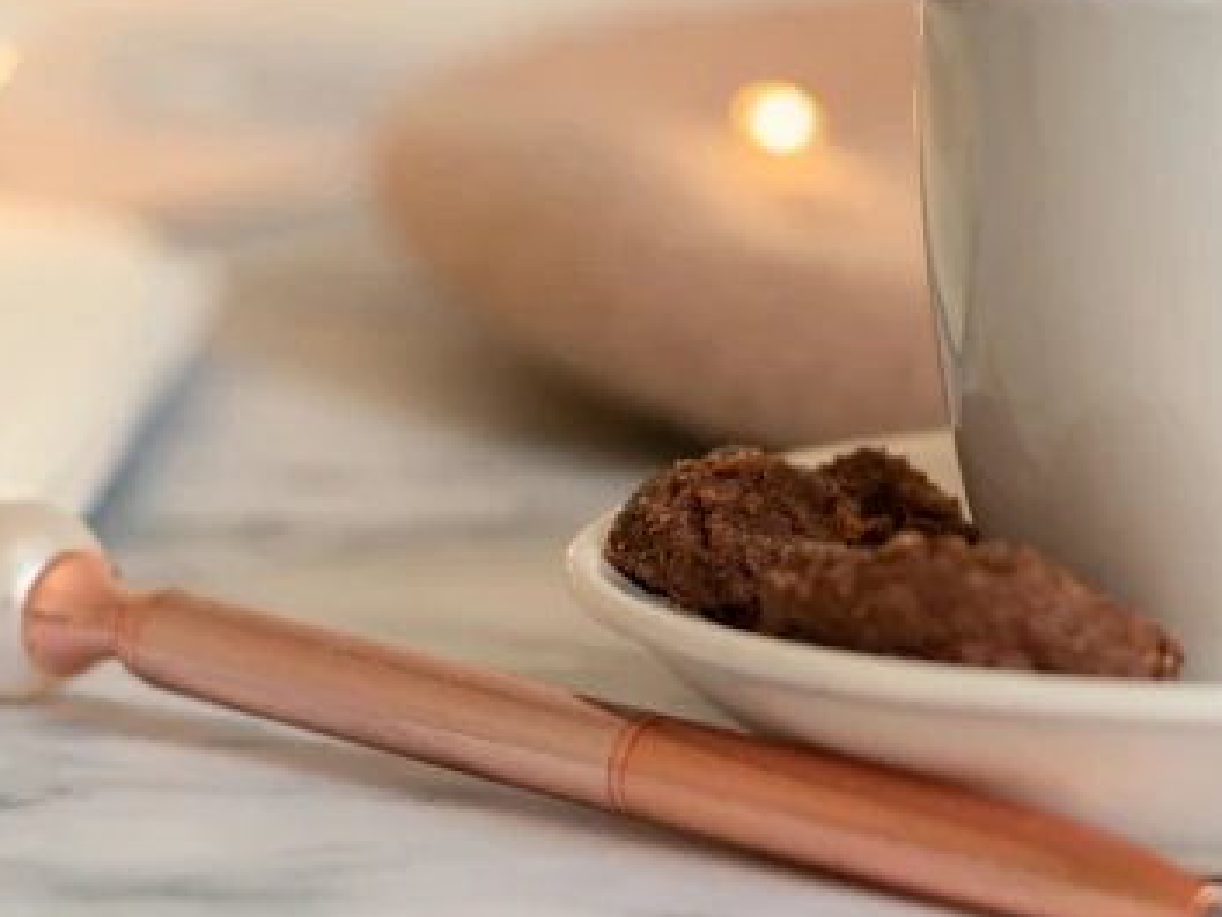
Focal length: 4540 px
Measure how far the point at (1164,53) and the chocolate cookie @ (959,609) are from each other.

The distance is about 2.0 inches.

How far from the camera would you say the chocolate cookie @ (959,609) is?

Its depth is about 14.9 inches.

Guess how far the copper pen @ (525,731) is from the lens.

Roughly 15.8 inches.

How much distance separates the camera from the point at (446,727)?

I'd say 16.0 inches.

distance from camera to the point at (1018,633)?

14.9 inches or so.

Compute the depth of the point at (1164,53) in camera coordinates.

It's about 15.4 inches away.

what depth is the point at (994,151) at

Roughly 15.8 inches from the viewpoint.

